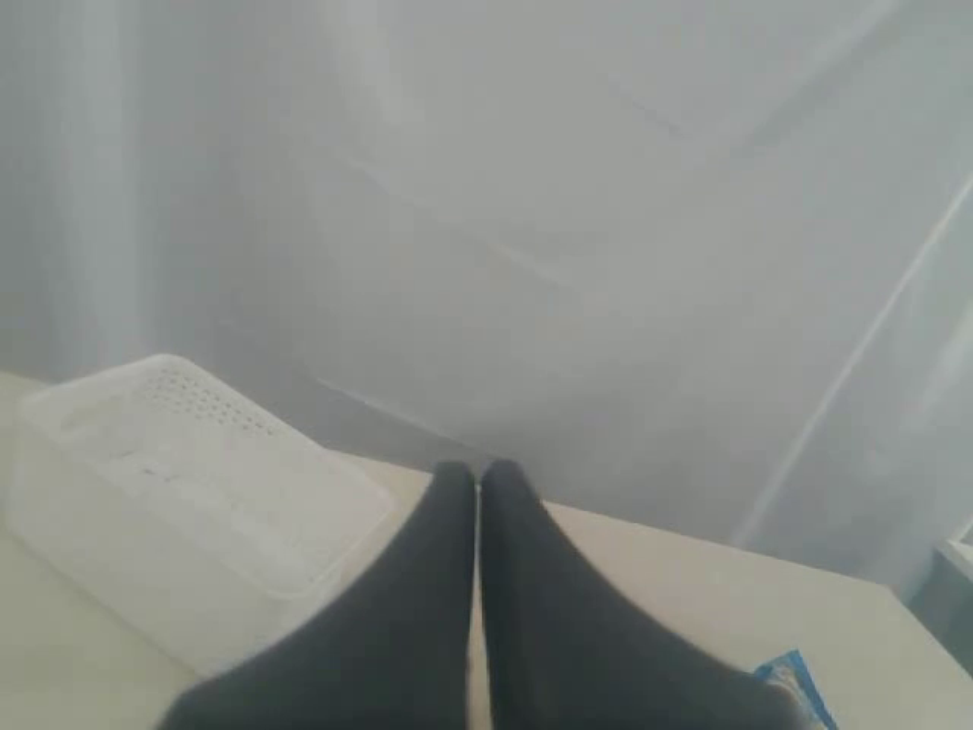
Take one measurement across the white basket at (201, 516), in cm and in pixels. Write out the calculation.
Physical size ≈ 18.6 cm
Opposite edges: (106, 603), (246, 398)
Size in pixels = √((246 - 106)² + (603 - 398)²) = 248 px
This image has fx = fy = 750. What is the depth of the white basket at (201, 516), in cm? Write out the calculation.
Distance from the camera = focal length × physical size / size in pixels = 750 × 18.6 / 248 = 56.3 cm
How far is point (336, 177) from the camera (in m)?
0.916
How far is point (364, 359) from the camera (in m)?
1.047
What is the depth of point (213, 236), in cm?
90.5
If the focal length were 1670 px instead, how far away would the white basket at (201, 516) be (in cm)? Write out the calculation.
Distance from the camera = focal length × physical size / size in pixels = 1670 × 18.6 / 248 = 125.3 cm
